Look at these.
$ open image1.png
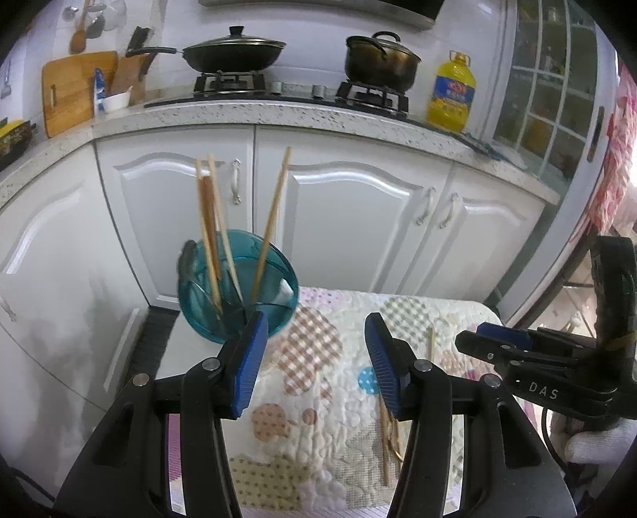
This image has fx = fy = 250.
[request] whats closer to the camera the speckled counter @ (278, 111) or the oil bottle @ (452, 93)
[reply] The speckled counter.
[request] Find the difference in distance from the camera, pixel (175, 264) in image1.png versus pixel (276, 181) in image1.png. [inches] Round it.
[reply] 6 inches.
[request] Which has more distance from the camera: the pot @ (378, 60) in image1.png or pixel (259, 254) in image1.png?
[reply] The pot @ (378, 60) in image1.png.
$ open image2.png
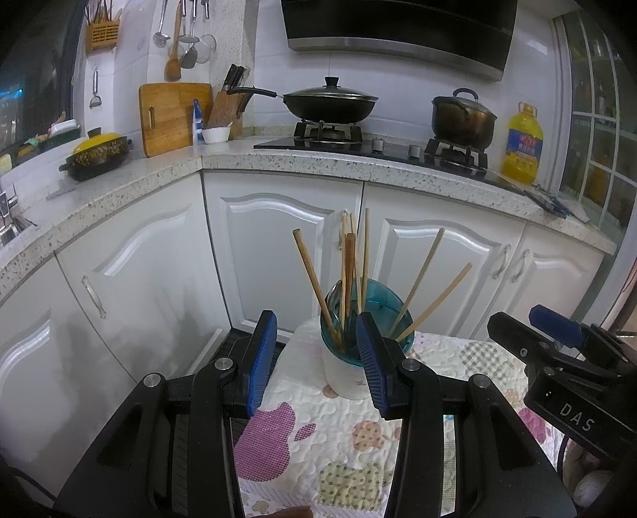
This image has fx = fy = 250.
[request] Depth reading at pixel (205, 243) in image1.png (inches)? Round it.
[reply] 10 inches.
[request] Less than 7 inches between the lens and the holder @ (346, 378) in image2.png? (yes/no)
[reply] No.
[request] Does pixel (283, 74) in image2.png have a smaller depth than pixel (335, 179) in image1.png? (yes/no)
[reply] No.
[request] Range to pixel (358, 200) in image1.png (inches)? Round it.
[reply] 22 inches.
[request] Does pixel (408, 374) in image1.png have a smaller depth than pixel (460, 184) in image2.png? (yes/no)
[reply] Yes.
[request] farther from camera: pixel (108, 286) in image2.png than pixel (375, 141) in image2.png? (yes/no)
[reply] No.
